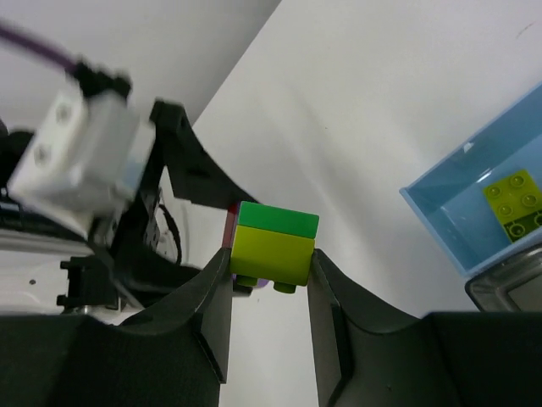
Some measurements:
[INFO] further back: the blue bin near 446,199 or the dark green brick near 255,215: blue bin
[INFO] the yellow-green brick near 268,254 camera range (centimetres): 13.0
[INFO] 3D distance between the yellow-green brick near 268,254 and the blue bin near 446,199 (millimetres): 217
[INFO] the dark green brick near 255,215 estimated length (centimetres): 3.1
